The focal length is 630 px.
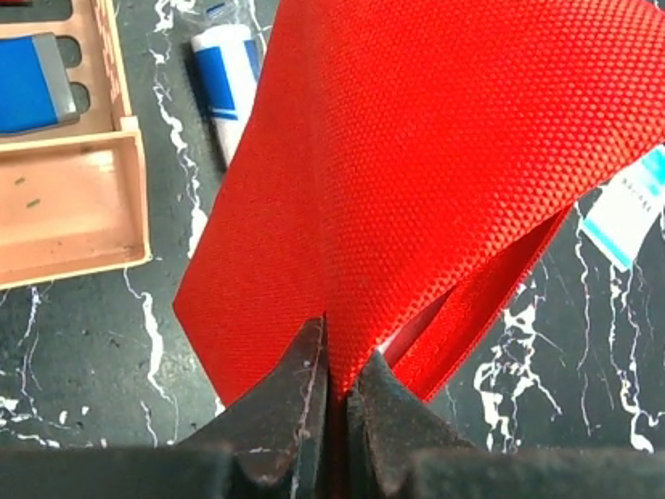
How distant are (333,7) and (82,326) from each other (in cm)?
27.7

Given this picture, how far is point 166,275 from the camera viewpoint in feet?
1.197

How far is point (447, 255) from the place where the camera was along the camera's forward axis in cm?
9.6

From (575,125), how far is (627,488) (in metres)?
0.072

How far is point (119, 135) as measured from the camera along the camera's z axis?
0.864 ft

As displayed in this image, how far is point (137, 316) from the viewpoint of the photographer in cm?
36.1

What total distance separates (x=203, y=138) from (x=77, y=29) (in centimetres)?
8.5

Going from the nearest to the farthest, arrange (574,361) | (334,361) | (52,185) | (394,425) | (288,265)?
(394,425), (334,361), (288,265), (52,185), (574,361)

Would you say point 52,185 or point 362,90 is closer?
point 362,90

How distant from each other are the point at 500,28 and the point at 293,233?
0.063 metres

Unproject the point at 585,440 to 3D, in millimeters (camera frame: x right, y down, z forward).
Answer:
(205, 154, 503)

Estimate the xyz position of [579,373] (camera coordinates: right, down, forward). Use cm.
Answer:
(19.5, 9.7, 49.2)

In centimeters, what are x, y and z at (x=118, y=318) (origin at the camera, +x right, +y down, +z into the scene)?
(-12.1, 3.9, 35.7)

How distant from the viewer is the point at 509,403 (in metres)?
0.469

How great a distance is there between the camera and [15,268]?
33.1 cm

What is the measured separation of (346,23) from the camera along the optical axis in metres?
0.125

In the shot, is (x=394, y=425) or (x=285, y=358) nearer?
(x=394, y=425)

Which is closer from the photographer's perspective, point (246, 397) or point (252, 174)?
point (246, 397)

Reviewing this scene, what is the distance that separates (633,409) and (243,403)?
51.4 cm

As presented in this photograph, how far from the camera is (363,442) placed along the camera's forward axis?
77 mm

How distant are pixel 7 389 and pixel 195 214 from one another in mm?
138

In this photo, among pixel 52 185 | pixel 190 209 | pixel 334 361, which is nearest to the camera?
pixel 334 361

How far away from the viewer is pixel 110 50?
0.935 ft
